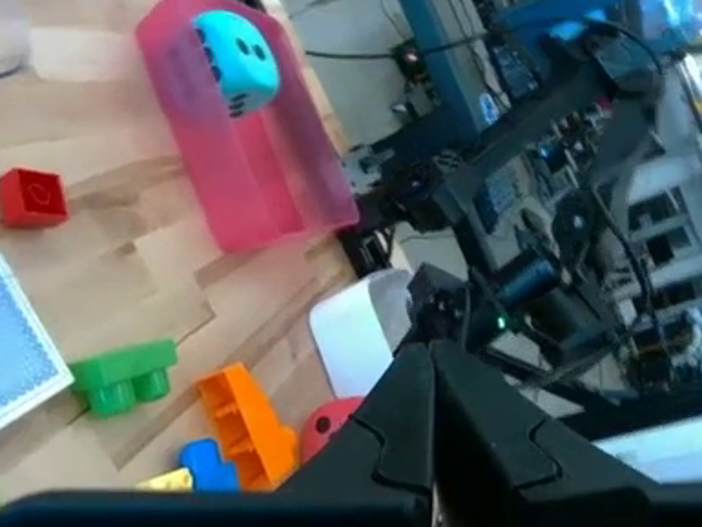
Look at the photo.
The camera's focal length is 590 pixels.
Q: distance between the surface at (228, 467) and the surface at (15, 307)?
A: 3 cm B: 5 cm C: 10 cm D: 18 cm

D

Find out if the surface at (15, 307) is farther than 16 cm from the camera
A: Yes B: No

A

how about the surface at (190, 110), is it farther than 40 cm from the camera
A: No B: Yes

B

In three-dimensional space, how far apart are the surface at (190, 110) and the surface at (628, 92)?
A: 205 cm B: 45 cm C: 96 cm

B

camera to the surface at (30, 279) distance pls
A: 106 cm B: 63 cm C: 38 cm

C

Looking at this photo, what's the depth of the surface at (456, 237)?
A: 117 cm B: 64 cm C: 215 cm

A

